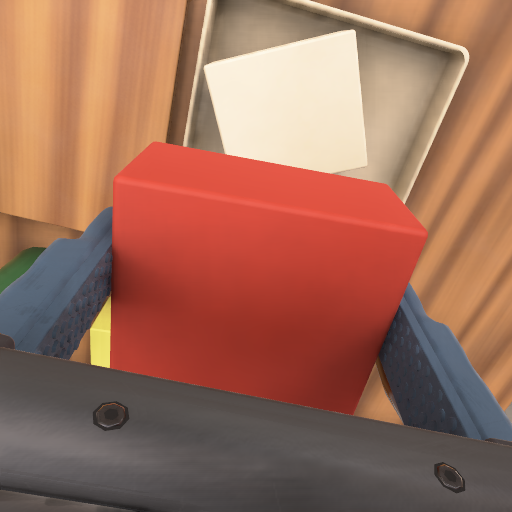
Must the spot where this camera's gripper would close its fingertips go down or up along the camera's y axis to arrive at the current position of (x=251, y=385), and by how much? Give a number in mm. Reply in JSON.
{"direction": "down", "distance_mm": 43}

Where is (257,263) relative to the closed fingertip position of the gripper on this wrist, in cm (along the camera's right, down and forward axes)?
(0.1, -0.1, -3.2)

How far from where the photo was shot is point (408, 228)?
116mm

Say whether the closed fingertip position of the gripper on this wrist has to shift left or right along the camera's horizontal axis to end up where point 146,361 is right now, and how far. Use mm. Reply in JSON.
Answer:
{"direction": "left", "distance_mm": 37}

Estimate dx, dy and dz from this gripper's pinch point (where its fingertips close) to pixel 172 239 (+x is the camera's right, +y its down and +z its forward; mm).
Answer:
(-24, -8, -35)

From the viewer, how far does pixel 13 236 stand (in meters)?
0.43

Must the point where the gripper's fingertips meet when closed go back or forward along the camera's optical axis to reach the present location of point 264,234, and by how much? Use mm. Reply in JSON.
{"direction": "back", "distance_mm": 36}

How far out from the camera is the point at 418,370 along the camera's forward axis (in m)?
0.11

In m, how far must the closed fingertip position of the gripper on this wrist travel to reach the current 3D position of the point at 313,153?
0.17

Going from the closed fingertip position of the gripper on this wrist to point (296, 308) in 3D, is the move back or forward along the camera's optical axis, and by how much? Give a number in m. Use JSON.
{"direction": "back", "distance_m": 0.024}

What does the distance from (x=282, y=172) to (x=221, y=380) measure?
0.248 ft

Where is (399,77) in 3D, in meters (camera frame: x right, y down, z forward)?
(0.121, -0.151, 0.346)

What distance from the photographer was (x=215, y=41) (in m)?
0.34

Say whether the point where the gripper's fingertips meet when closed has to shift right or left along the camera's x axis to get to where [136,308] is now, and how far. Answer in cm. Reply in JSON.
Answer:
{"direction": "left", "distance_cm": 3.8}

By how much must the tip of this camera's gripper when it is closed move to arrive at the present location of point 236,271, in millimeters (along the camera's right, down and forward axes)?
(-6, 2, -30)

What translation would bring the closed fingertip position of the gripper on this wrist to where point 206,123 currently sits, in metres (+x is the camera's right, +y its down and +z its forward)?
(-0.044, -0.121, 0.213)

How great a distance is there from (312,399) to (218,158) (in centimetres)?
9.2

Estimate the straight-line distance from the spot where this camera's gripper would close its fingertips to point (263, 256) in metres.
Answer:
0.03

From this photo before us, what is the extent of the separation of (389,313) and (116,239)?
0.282ft

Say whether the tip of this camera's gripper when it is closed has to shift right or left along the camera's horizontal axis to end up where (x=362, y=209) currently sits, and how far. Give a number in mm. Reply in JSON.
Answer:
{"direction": "right", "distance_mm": 32}
